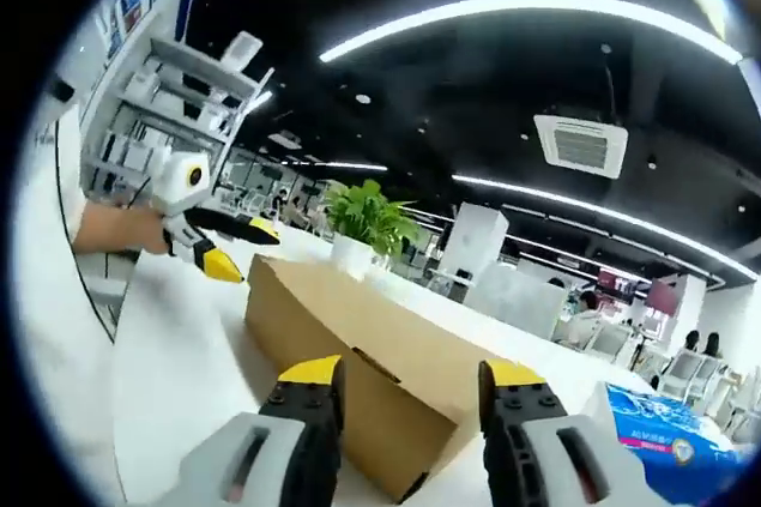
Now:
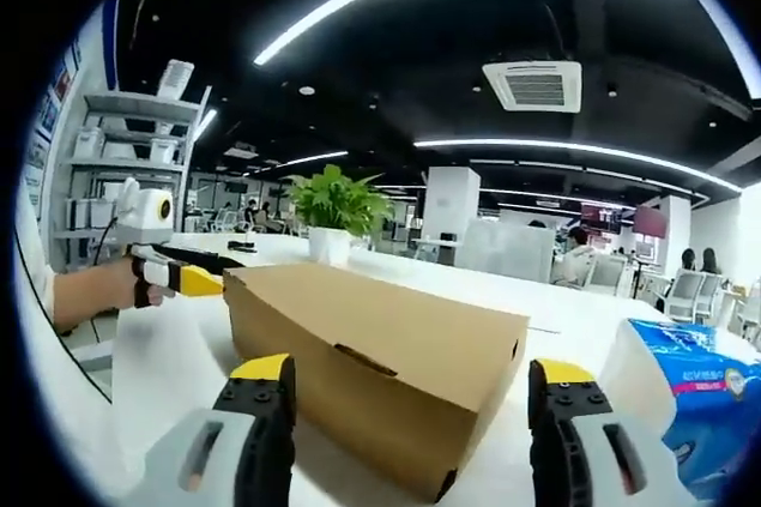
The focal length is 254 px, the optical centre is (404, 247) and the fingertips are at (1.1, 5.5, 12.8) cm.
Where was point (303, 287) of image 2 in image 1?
[323, 288]
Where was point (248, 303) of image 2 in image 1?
[274, 291]
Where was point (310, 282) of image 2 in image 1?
[329, 286]
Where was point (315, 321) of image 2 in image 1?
[335, 323]
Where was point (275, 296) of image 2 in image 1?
[299, 291]
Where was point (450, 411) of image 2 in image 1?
[434, 419]
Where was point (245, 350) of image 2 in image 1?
[257, 332]
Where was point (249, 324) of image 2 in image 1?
[267, 309]
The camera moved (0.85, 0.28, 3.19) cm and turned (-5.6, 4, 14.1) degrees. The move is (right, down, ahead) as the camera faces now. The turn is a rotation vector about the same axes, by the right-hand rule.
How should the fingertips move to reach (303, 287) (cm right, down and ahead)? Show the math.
Match in image 1: (323, 288)
Lens distortion: too large to triangulate
Estimated depth: about 21.2 cm
Right of the camera: about -9.1 cm
Down from the camera: about 3.5 cm
Offset = (right, down, depth) - fingertips = (-9.1, 3.5, 21.2) - (1.1, 5.5, 12.8) = (-10.2, -2.0, 8.4) cm
Between the fingers? no
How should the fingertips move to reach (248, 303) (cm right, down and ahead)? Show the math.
Match in image 1: (274, 291)
Lens distortion: too large to triangulate
Estimated depth: about 18.2 cm
Right of the camera: about -13.3 cm
Down from the camera: about 4.8 cm
Offset = (right, down, depth) - fingertips = (-13.3, 4.8, 18.2) - (1.1, 5.5, 12.8) = (-14.4, -0.7, 5.4) cm
Between the fingers? no
